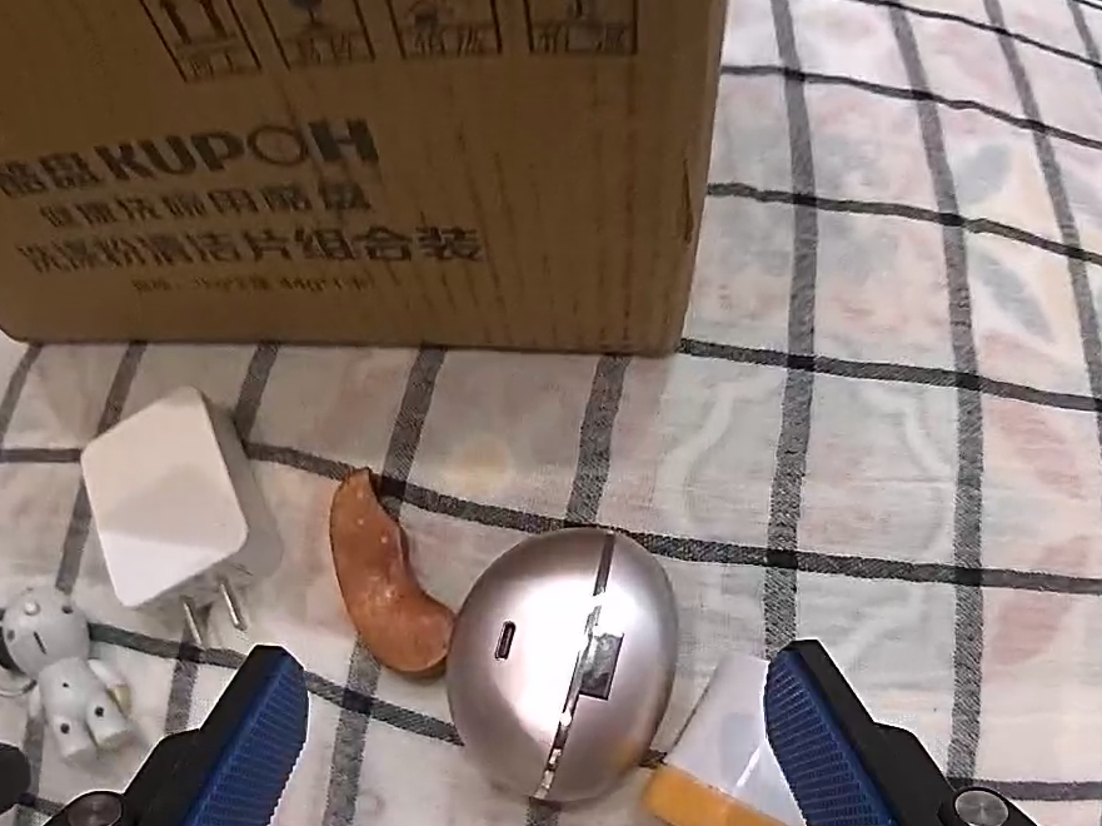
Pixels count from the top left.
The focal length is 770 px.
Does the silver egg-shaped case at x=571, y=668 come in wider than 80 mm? no
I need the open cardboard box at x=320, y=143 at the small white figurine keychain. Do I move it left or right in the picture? left
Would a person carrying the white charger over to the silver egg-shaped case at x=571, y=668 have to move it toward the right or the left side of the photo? right
